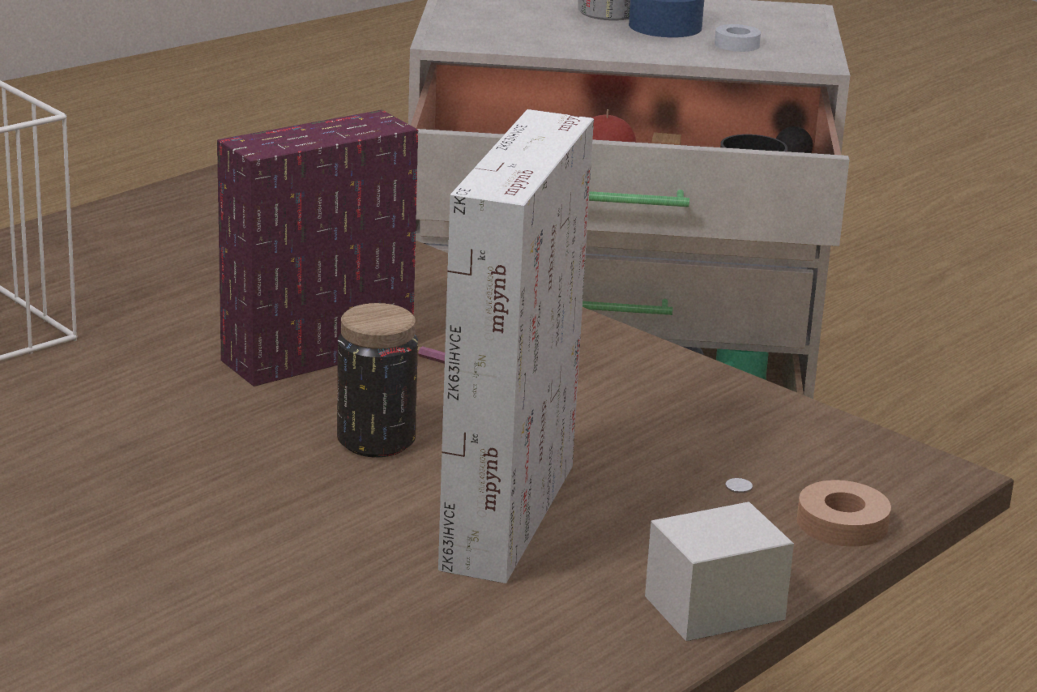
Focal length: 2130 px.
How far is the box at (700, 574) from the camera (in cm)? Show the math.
Real size ≈ 10.9 cm
Edges: (645, 585), (792, 557)
Size in pixels = √((792 − 645)² + (585 − 557)²) = 150 px
Distance = focal length × real size ÷ size in pixels = 2130 × 10.9 ÷ 150 = 154.8 cm
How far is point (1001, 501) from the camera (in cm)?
175.0
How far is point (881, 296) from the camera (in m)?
3.69
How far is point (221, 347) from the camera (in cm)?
188.0
